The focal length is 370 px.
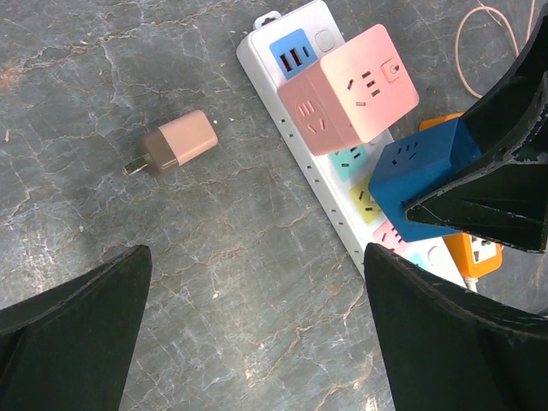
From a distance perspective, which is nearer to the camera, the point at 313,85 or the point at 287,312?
the point at 313,85

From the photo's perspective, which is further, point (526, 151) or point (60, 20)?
point (60, 20)

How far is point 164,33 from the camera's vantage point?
0.872ft

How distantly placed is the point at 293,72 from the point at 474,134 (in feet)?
0.451

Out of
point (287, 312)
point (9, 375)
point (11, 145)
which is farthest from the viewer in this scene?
point (287, 312)

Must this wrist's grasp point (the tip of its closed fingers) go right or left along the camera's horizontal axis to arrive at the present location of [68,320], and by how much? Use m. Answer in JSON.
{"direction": "left", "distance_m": 0.040}

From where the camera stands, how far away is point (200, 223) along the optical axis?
276 mm

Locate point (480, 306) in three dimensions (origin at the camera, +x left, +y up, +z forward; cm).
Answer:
(-4.7, -2.3, 8.5)

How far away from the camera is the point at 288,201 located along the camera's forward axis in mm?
308

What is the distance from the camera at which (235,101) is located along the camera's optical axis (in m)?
0.289

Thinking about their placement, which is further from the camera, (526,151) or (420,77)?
(420,77)

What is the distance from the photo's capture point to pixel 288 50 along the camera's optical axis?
276 millimetres

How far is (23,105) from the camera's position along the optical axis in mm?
227

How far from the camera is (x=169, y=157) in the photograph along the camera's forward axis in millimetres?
227

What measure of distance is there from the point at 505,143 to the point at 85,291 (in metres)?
0.202

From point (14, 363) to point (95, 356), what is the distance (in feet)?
0.112

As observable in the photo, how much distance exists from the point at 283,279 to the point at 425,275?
204 millimetres

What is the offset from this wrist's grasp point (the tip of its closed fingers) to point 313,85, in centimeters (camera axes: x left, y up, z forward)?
(-3.2, 9.4, 8.4)

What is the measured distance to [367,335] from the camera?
34.2 centimetres

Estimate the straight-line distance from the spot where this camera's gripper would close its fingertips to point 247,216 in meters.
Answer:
0.144

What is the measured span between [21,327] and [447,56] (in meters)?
0.433

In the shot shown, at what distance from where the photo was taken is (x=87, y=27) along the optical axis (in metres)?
0.244

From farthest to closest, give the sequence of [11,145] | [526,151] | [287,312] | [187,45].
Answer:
[287,312] → [187,45] → [11,145] → [526,151]

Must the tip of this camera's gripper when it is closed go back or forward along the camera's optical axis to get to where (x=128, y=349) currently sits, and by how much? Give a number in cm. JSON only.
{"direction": "back", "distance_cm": 2.8}

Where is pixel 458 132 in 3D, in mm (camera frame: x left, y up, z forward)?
(-123, 49, 250)

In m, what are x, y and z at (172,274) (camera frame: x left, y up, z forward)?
(0.074, -0.050, 0.267)

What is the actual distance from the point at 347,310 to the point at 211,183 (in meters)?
0.166
